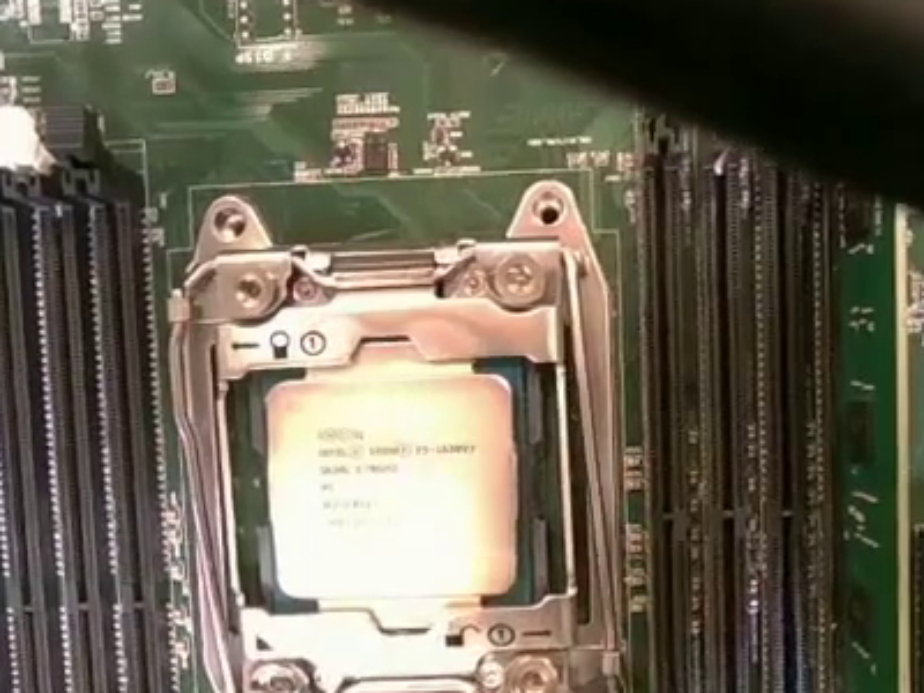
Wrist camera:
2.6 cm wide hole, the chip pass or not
no
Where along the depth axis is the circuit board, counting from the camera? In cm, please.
approximately 15.7 cm
